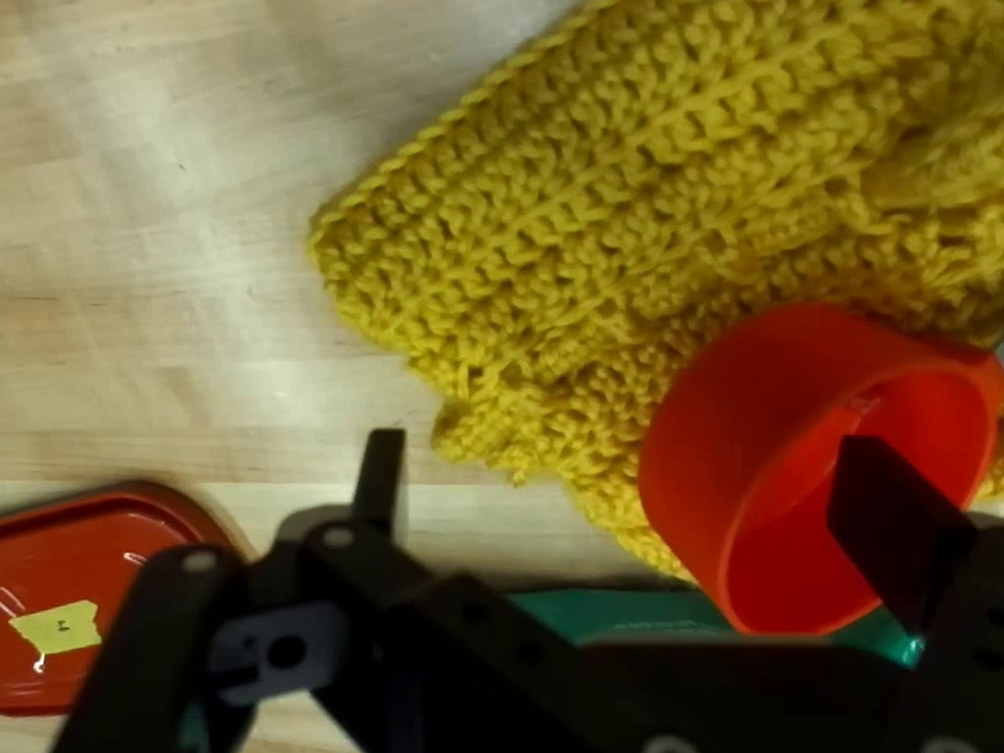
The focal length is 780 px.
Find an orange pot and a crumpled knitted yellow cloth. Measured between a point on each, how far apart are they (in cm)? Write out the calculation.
Orange pot: at (724, 458), depth ≈ 15.9 cm
Crumpled knitted yellow cloth: at (586, 234), depth ≈ 17.7 cm
Gap in the image plane ≈ 5.5 cm
Depth gap = 17.7 - 15.9 = 1.8 cm
Straight-line distance = √(gap in the image plane² + depth gap²) = √(5.5² + 1.8²) = 5.8 cm
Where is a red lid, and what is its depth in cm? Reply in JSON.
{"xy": [9, 607], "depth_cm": 37.6}
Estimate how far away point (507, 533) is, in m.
0.290
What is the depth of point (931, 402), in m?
0.175
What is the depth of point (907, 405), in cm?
18.0
